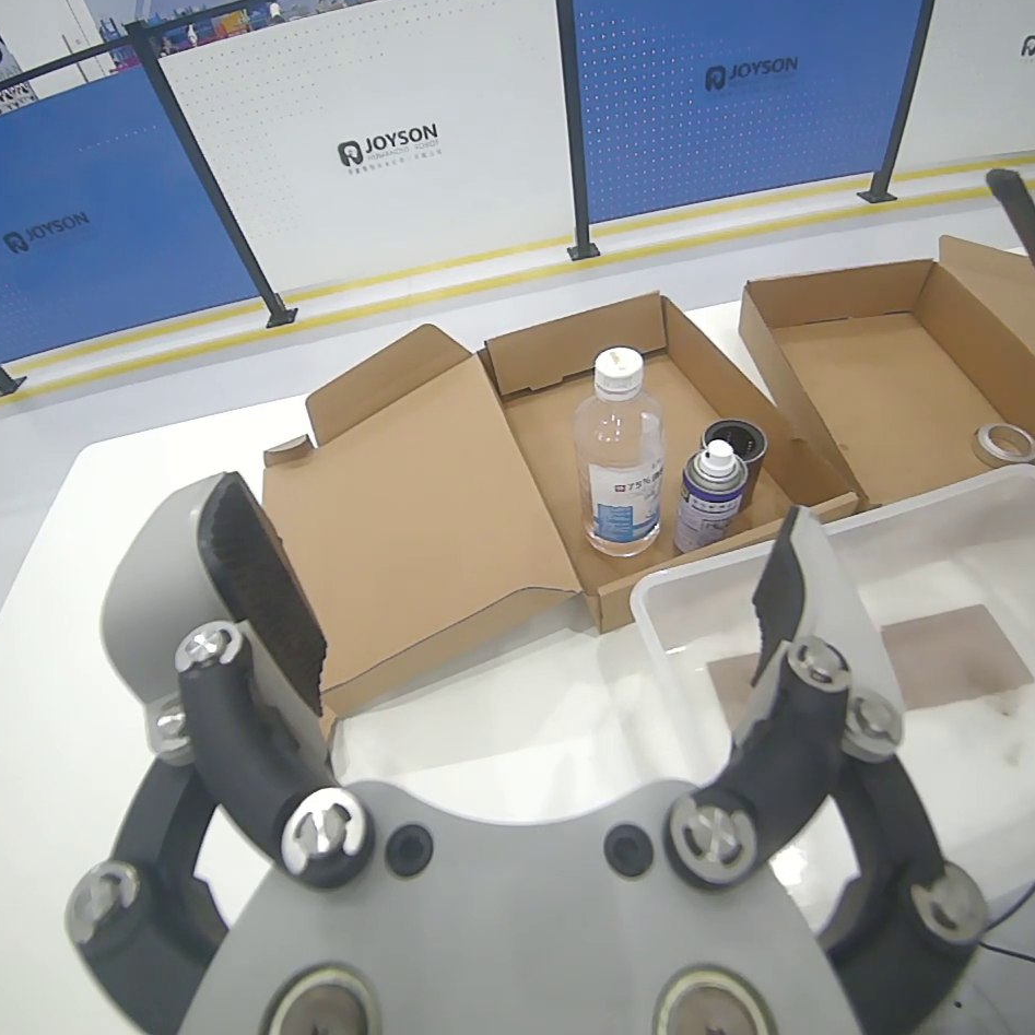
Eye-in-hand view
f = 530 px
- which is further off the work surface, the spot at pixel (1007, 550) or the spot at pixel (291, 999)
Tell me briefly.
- It's the spot at pixel (291, 999).
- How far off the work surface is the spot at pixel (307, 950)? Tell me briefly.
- It's 32.5 cm up.
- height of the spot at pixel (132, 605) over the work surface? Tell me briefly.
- Its height is 32.0 cm.
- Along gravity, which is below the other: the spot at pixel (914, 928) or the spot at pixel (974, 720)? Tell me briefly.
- It's the spot at pixel (974, 720).
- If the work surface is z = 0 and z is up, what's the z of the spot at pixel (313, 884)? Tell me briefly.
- It's 32.6 cm up.
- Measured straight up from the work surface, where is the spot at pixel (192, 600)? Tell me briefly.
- It's 31.9 cm up.
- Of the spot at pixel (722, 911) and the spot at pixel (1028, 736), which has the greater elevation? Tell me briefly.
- The spot at pixel (722, 911) is higher.
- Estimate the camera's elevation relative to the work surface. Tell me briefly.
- It's 39.4 cm up.
